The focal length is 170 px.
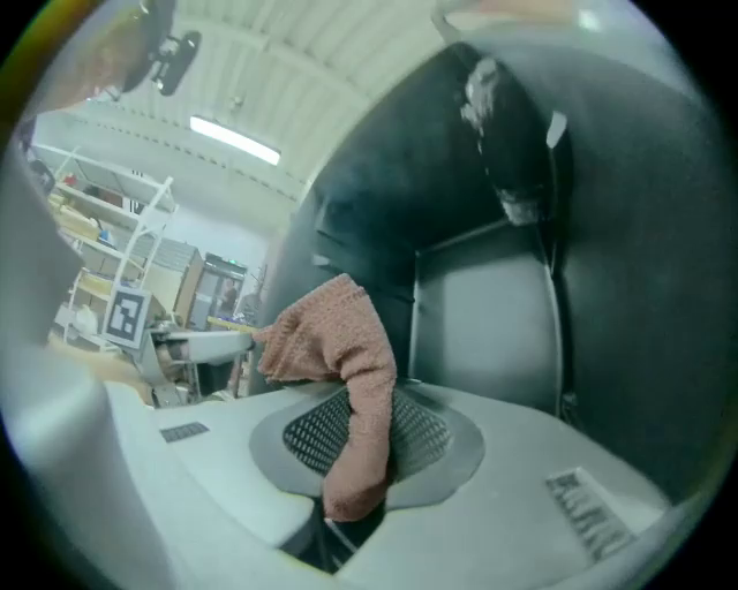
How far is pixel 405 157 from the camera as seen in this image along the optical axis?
0.702ft

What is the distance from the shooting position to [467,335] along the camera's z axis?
30.1 centimetres

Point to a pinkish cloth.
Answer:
(341, 347)

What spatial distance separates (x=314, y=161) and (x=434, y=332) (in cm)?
250.4

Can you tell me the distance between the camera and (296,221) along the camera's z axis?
26.4 centimetres

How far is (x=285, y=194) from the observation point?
2420 millimetres

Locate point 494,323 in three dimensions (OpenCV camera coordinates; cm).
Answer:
(22.2, 5.3, 26.8)

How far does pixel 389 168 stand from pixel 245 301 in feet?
8.44

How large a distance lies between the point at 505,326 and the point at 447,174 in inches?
10.55

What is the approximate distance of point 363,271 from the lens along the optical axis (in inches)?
12.93

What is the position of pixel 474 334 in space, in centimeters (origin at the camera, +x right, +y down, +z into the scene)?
(19.7, 7.8, 29.1)

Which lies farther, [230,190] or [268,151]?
[230,190]

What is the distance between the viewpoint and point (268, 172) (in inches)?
79.26

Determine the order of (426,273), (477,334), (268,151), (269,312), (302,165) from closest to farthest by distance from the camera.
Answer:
(269,312) < (477,334) < (426,273) < (268,151) < (302,165)

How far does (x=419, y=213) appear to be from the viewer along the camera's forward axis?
31.9cm

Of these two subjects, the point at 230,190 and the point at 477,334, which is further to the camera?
the point at 230,190

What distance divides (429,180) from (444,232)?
0.456 feet

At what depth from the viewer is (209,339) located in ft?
0.48
